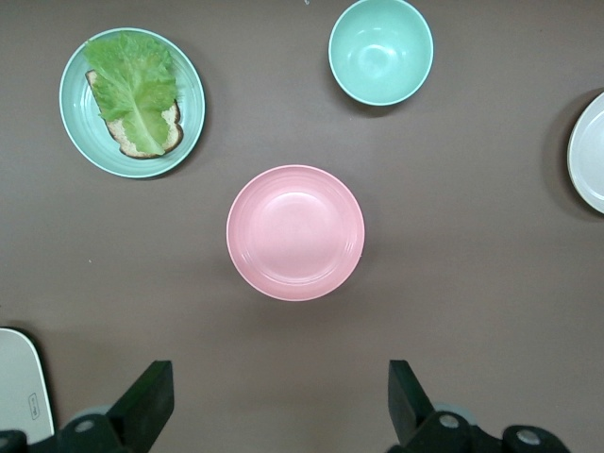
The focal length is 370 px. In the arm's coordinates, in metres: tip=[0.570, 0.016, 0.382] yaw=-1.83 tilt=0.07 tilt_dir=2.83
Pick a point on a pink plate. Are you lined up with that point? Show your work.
Pink plate: at (294, 226)
Where the gripper would land: (299, 230)
Error right in the picture ~ -0.006 m
Error up in the picture ~ 0.007 m
Picture right, in the arm's axes = (cos(yaw), sin(yaw)) = (cos(-1.83), sin(-1.83)) = (-0.256, -0.967)
Picture up, in the arm's axes = (-sin(yaw), cos(yaw)) = (0.967, -0.256)
Move = error right * picture right + error up * picture up = -0.006 * (-0.256, -0.967) + 0.007 * (0.967, -0.256) = (0.008, 0.004) m
Target = tip + move = (0.570, 0.016) + (0.008, 0.004) = (0.578, 0.020) m
Distance to move = sqrt(0.008**2 + 0.004**2) = 0.009 m
Lined up (within 0.02 m)? 0.009 < 0.02, so yes
